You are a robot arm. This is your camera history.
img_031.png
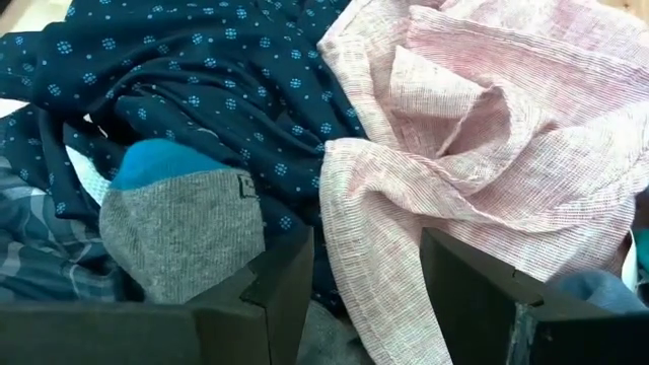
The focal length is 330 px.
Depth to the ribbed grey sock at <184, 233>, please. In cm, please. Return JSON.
{"answer_cm": 9.9}
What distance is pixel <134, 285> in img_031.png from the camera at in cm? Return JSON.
{"answer_cm": 12.4}
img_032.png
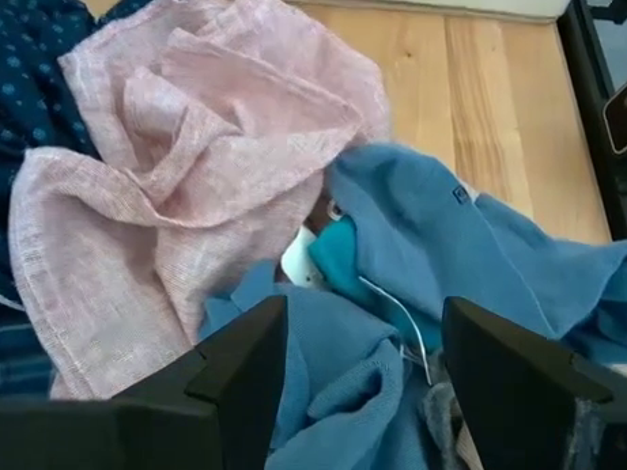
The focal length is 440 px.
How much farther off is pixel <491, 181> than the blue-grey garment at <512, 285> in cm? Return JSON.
{"answer_cm": 10.4}
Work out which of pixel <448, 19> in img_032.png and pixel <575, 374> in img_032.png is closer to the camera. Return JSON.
{"answer": "pixel <575, 374> in img_032.png"}
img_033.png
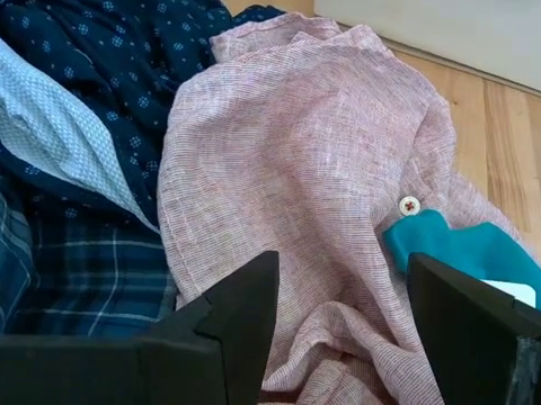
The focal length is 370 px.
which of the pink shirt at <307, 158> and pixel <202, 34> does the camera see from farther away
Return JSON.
{"answer": "pixel <202, 34>"}
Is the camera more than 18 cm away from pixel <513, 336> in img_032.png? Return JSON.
{"answer": false}
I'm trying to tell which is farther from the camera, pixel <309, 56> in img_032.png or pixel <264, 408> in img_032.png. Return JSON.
{"answer": "pixel <309, 56> in img_032.png"}
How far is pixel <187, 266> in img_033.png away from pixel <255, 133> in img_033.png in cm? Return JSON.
{"answer_cm": 7.9}
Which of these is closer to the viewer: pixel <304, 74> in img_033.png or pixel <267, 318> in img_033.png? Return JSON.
{"answer": "pixel <267, 318> in img_033.png"}
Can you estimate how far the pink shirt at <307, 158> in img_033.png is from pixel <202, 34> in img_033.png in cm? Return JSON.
{"answer_cm": 11.1}
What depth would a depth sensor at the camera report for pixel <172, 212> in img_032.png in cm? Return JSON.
{"answer_cm": 18.3}
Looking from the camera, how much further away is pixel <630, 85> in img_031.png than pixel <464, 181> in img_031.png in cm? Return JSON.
{"answer_cm": 2.7}
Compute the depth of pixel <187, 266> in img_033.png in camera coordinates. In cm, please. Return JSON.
{"answer_cm": 15.9}
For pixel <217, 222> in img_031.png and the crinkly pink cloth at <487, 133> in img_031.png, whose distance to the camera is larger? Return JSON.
{"answer": "crinkly pink cloth at <487, 133> in img_031.png"}
